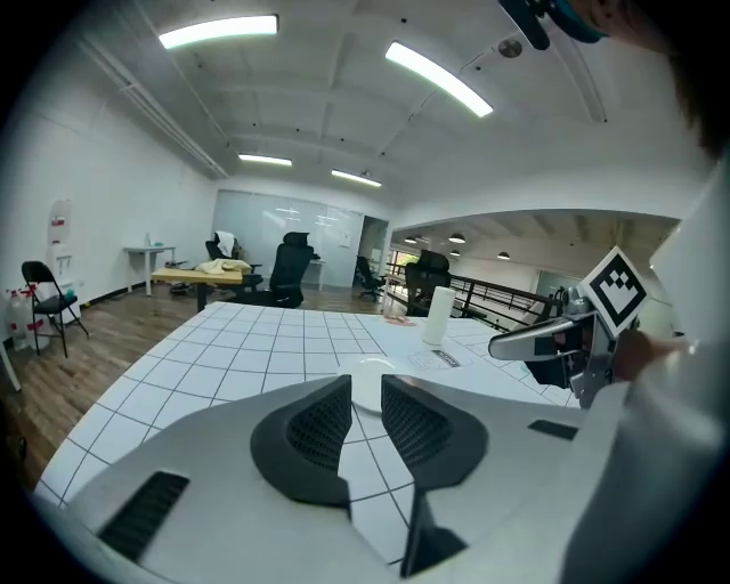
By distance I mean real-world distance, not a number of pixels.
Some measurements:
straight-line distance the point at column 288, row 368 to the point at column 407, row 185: 5.8m
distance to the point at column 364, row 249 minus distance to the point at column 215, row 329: 5.4m
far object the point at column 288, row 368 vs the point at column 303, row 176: the point at column 303, row 176
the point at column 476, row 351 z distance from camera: 0.5m
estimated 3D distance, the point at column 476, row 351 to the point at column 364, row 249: 5.5m
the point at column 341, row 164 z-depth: 4.3m
